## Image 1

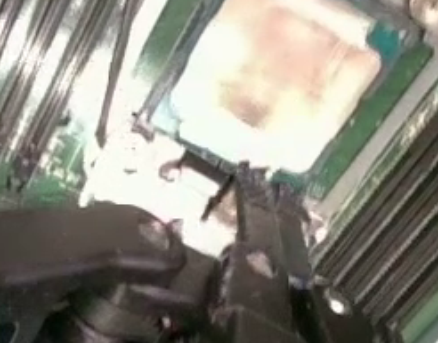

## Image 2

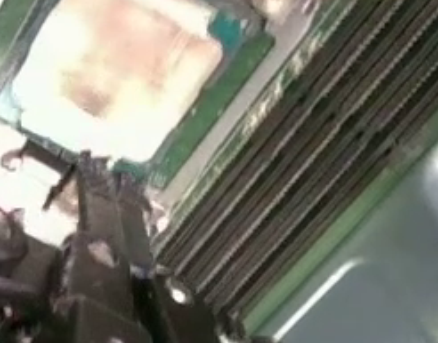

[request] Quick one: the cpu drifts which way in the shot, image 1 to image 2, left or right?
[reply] left
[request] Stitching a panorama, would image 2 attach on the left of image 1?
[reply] no
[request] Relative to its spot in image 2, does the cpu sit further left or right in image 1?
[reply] right
